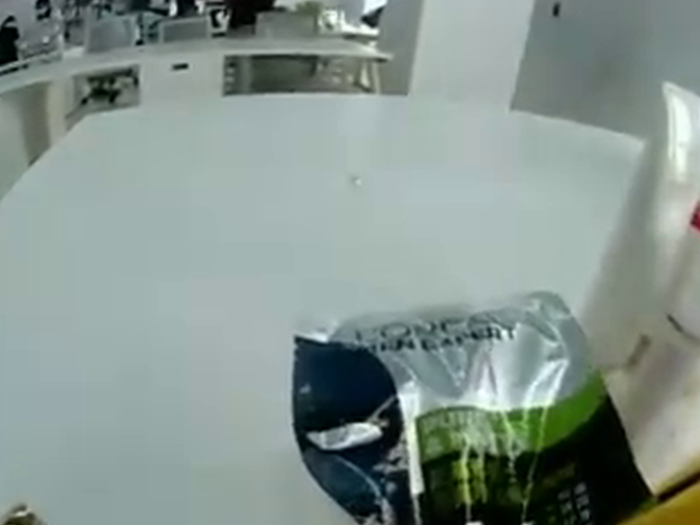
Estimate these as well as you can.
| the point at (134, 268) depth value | 35 cm |
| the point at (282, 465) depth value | 21 cm |
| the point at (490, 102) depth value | 270 cm |
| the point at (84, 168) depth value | 57 cm |
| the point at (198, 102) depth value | 90 cm |
